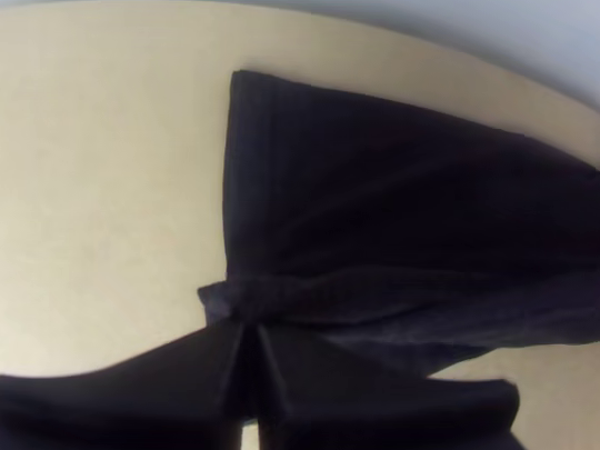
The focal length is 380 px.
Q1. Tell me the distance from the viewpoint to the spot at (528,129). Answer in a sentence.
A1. Relative to the camera, the spot at (528,129) sits at a depth of 0.370 m.

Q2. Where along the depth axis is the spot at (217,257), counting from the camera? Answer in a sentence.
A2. The spot at (217,257) is at a depth of 0.227 m.

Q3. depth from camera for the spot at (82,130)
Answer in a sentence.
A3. The spot at (82,130) is at a depth of 0.217 m.

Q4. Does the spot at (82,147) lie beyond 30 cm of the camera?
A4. no

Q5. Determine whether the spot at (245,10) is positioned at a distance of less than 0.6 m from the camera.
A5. yes

